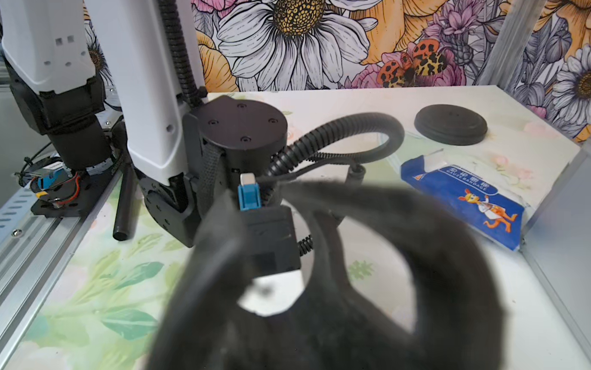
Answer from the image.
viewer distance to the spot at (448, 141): 19 inches
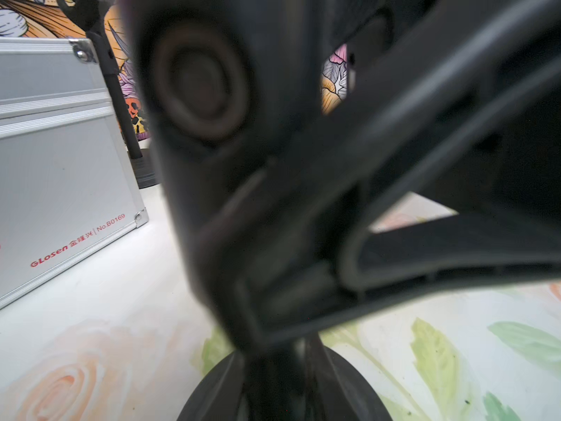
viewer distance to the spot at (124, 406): 5 inches
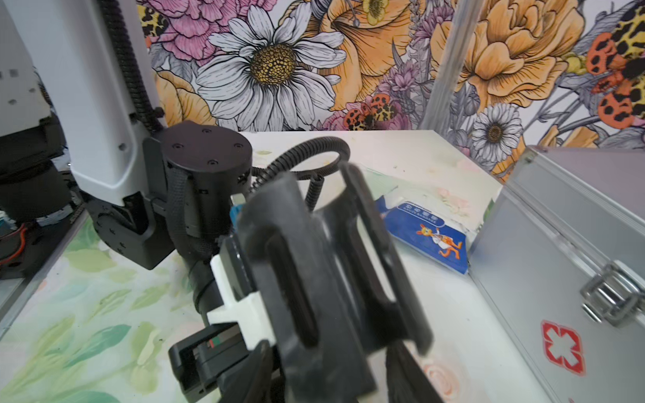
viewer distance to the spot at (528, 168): 10 inches
